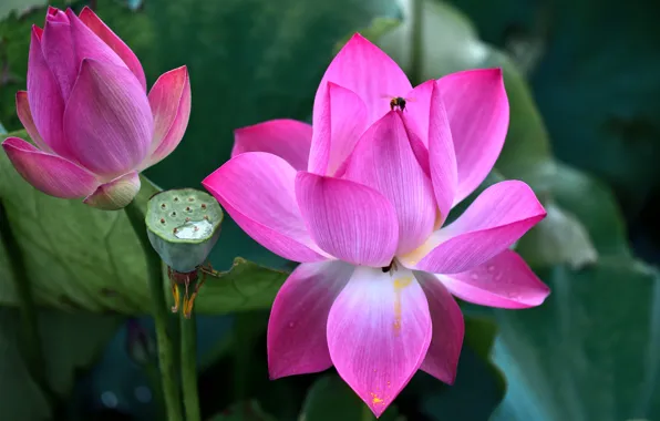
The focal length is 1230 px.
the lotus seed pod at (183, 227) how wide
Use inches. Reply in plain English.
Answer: It measures about 1.9 inches.
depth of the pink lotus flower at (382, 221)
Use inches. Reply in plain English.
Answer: Roughly 28.7 inches.
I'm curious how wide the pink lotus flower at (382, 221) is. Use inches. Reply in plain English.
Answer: Around 8.3 inches, I'd say.
